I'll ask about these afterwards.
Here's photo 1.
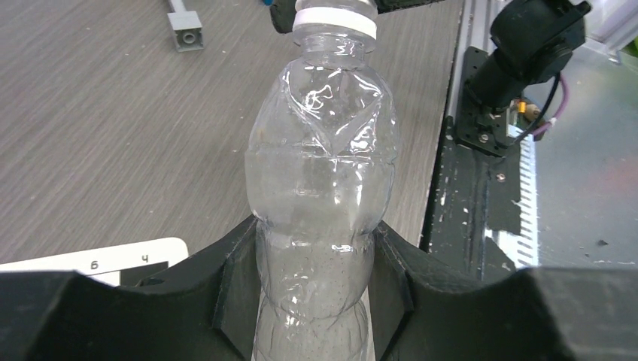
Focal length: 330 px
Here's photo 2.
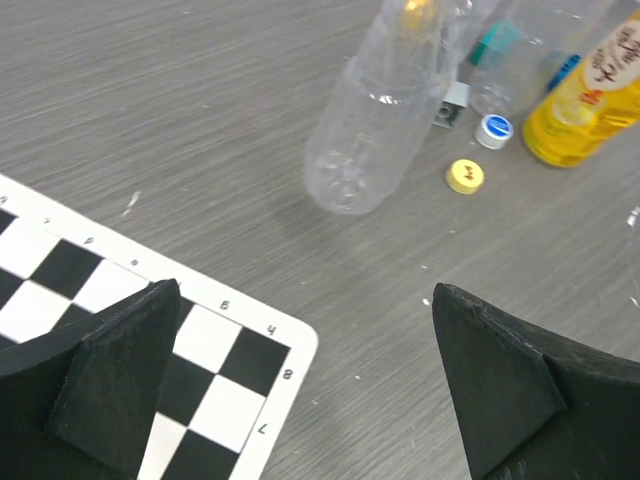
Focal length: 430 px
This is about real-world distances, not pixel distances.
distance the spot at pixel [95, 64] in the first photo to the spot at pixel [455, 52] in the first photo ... 19.6in
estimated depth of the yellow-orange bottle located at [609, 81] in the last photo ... 13.0in
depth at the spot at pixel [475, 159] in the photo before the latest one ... 16.1in
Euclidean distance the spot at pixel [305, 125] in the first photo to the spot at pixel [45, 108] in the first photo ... 13.6in
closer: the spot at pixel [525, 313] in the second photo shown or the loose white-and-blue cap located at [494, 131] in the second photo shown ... the spot at pixel [525, 313] in the second photo shown
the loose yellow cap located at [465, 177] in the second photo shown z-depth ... 15.0in
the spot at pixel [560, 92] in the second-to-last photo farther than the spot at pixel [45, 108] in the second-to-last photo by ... 8.1in
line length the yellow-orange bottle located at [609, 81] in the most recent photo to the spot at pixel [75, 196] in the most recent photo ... 16.5in
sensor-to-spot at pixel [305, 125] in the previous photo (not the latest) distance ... 4.0in
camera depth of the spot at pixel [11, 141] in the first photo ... 11.6in
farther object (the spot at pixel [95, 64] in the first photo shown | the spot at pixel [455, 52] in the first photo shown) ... the spot at pixel [455, 52] in the first photo shown
